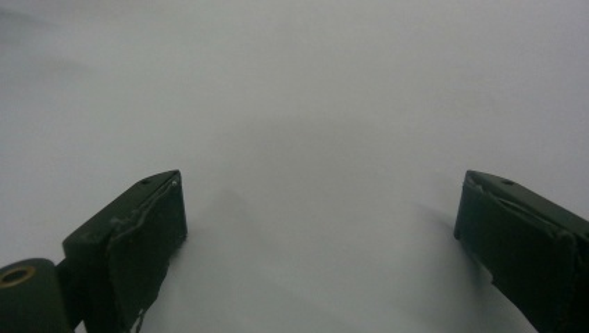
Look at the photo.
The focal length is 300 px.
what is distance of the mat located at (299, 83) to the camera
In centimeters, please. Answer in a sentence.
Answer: The range from the camera to the mat located at (299, 83) is 14.8 centimeters.
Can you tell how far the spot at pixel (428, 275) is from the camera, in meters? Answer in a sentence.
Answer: Relative to the camera, the spot at pixel (428, 275) sits at a depth of 0.094 meters.
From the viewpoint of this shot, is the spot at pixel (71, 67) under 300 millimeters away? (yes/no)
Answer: Yes.
